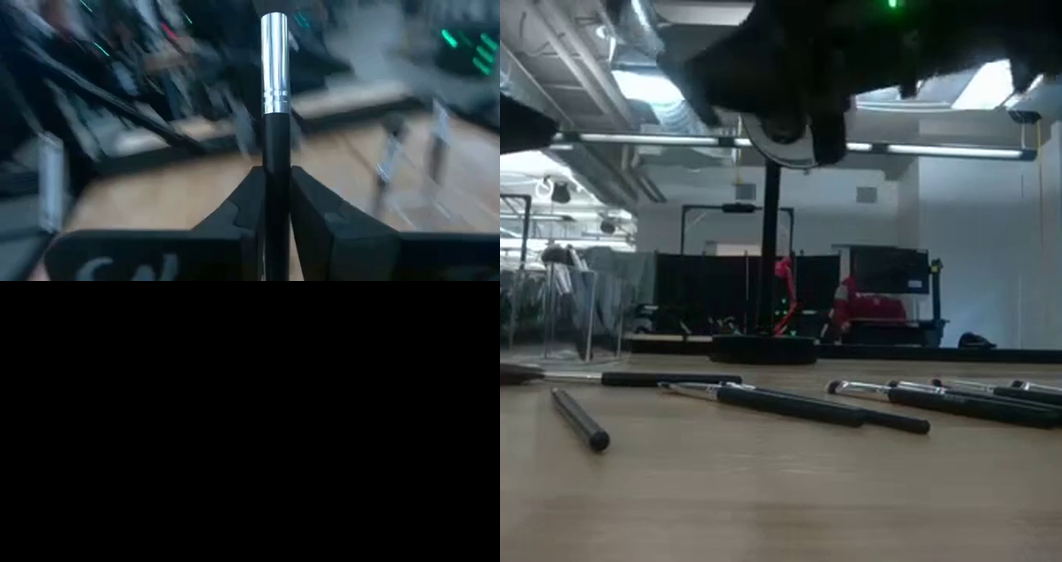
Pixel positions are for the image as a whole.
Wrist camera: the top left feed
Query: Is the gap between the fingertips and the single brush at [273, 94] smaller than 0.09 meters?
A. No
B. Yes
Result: B
